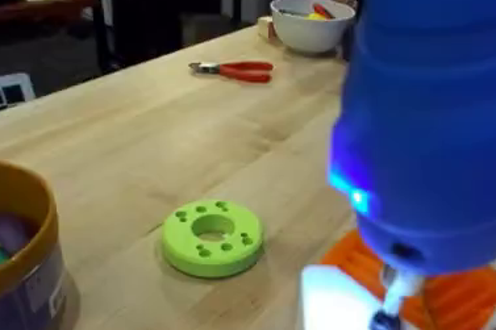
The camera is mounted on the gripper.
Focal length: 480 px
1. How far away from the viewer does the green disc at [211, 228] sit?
Close to 43.3 cm.
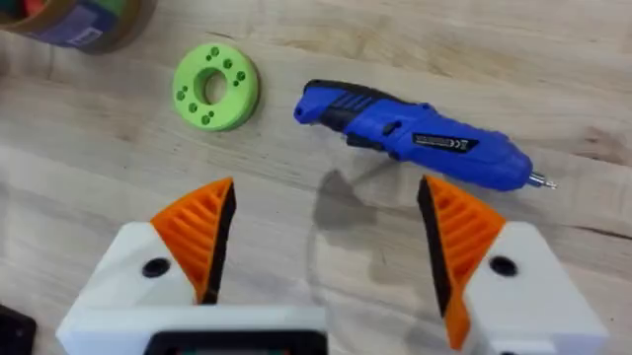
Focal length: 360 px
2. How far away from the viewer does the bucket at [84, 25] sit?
Close to 34.9 cm.
